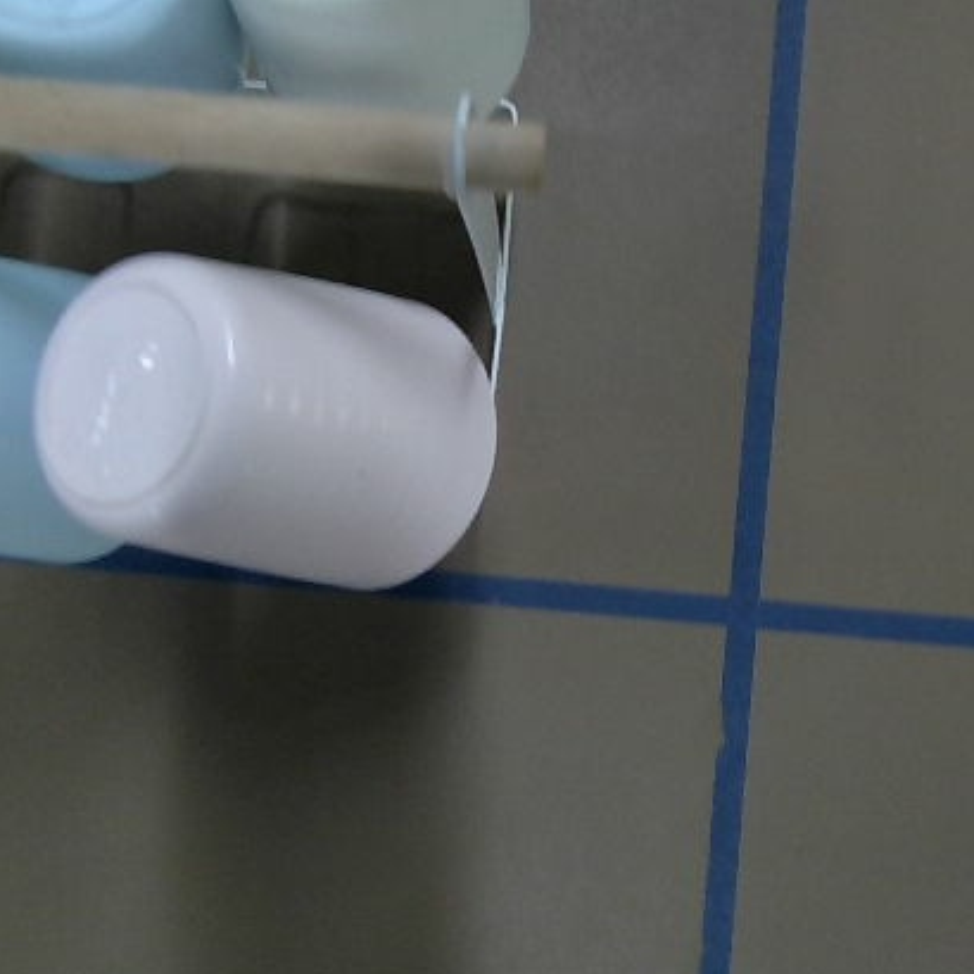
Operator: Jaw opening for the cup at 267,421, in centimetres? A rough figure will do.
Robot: 6
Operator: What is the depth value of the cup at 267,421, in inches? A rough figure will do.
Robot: 8
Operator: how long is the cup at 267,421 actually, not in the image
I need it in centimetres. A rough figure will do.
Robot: 10
